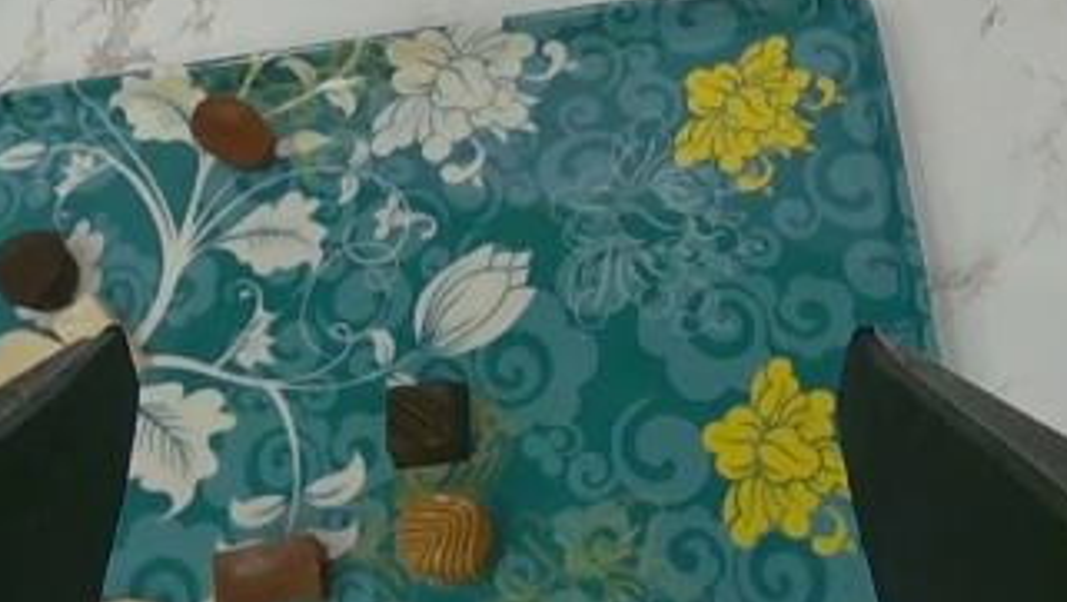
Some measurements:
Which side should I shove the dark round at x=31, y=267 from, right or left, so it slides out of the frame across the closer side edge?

Right.

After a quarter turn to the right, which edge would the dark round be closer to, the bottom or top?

Top.

